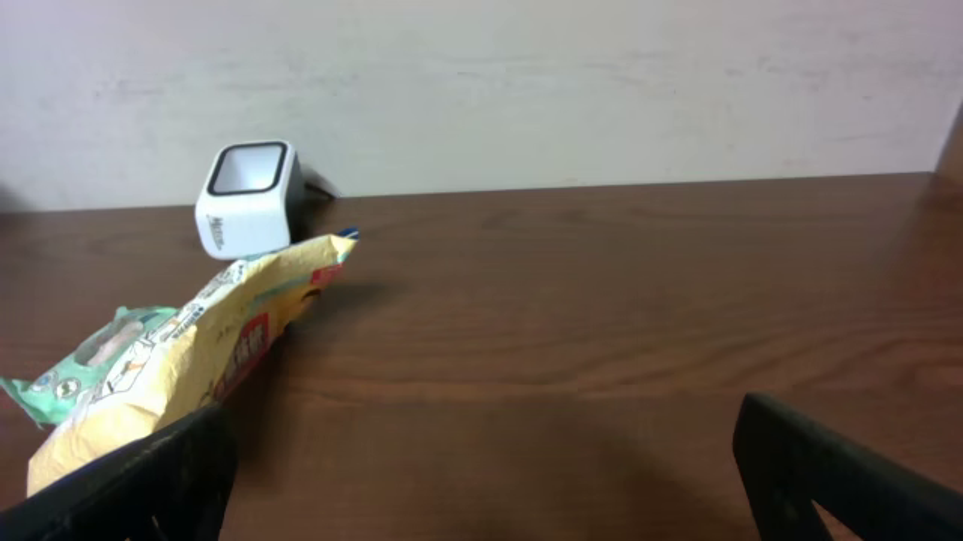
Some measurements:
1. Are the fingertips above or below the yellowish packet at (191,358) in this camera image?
In the camera image, the fingertips are below the yellowish packet at (191,358).
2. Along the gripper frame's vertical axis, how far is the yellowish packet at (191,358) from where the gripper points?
In the end effector's frame, the vertical correction needed to align with the yellowish packet at (191,358) is 7.4 centimetres down.
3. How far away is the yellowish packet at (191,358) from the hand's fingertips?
Measured at the fingertips, my distance to the yellowish packet at (191,358) is 21.1 centimetres.
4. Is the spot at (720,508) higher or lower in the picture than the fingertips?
In the picture, the spot at (720,508) appears lower than the fingertips.
